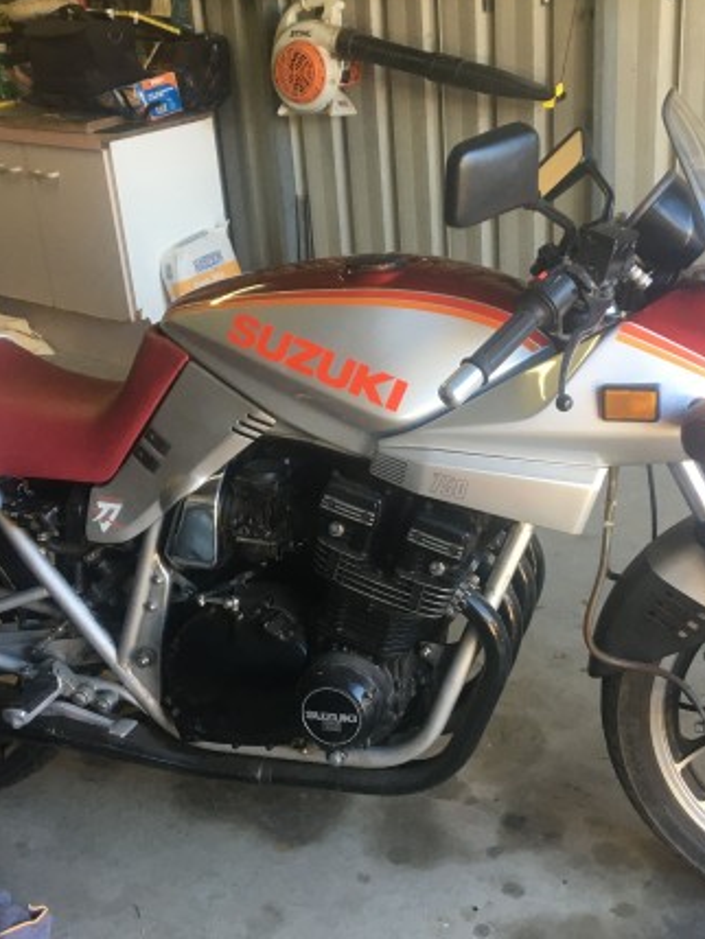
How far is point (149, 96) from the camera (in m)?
3.80
